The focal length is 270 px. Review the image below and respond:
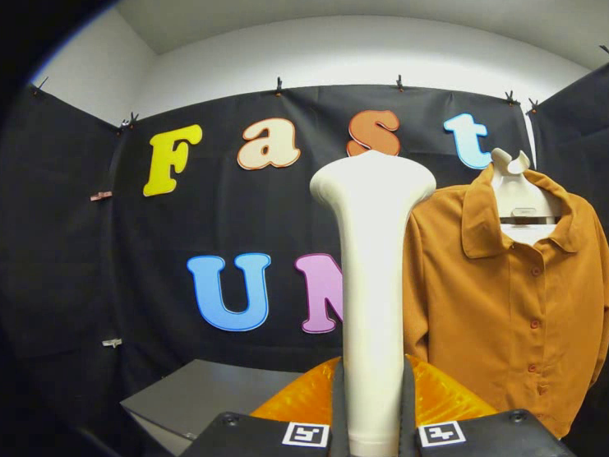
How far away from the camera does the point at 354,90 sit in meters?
0.929

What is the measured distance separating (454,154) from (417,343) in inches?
33.80

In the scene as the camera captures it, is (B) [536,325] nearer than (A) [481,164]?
Yes

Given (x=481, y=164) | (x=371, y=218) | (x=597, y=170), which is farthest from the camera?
(x=481, y=164)

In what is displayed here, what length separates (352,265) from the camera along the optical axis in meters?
0.131

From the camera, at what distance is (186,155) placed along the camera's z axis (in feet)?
3.194

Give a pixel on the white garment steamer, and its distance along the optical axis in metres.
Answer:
(371,279), 0.123 metres

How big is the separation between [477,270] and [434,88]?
1.007 meters

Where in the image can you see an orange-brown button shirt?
[510, 304]

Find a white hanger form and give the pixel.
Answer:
(519, 197)

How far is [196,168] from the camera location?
37.88 inches

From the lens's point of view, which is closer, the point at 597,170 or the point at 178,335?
the point at 597,170

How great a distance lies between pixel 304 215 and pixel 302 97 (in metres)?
0.539

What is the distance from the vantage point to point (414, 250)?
1.164ft

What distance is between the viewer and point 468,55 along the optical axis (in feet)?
3.038

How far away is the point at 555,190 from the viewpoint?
29.4 cm

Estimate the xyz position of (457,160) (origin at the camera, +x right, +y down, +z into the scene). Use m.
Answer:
(0.562, -0.309, 0.873)

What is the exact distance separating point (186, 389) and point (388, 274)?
1.913 feet

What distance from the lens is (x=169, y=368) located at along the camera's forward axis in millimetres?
904

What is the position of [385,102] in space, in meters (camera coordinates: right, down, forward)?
(0.281, -0.575, 0.917)
